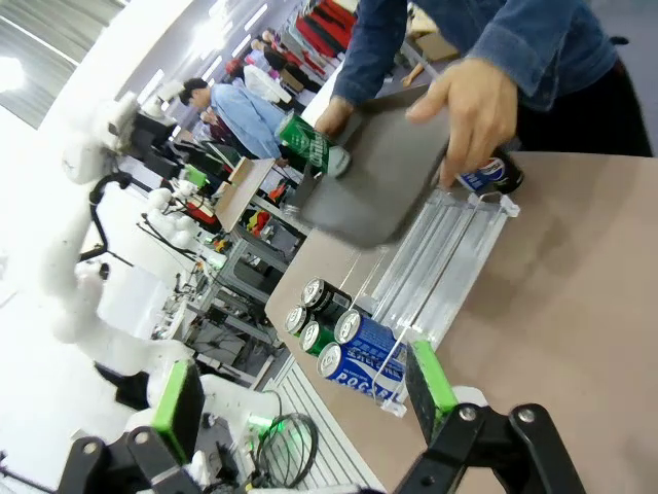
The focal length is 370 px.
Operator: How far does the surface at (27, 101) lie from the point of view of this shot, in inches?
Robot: About 110.5 inches
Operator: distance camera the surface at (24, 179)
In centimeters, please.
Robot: About 262.5 centimeters
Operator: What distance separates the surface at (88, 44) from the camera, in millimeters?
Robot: About 3039 millimeters
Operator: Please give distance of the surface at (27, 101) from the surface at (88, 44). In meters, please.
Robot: About 0.927 meters
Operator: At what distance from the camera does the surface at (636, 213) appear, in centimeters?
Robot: About 36.6 centimeters
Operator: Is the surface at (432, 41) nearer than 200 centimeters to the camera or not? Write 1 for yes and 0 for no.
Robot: 0
